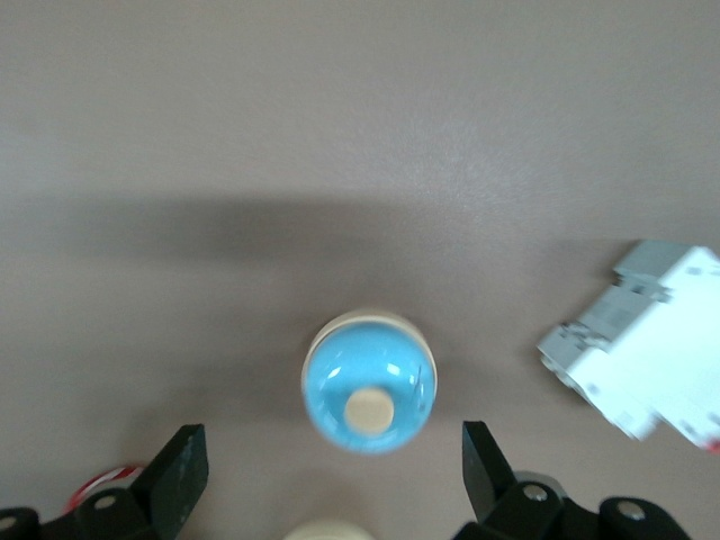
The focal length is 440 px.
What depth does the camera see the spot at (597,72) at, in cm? 19 cm.
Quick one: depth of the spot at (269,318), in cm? 21 cm.
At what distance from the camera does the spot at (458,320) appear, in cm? 21 cm.
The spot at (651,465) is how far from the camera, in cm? 22 cm.
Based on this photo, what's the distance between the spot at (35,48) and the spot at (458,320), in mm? 230 mm.
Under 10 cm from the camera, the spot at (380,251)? No.
